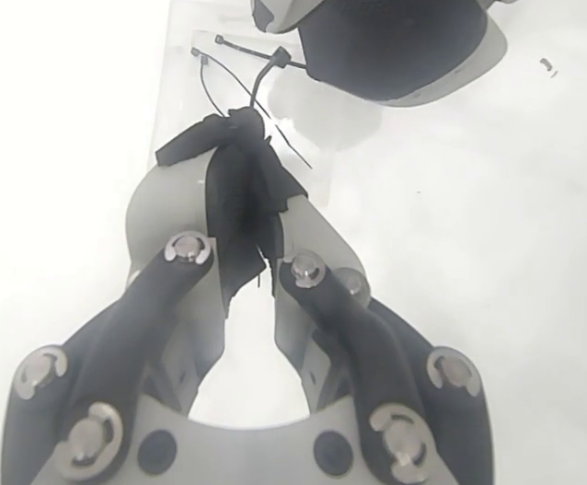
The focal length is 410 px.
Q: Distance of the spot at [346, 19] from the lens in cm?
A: ~9.4 cm
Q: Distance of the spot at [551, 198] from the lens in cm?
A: ~25.1 cm
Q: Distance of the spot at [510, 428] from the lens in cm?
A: ~28.3 cm
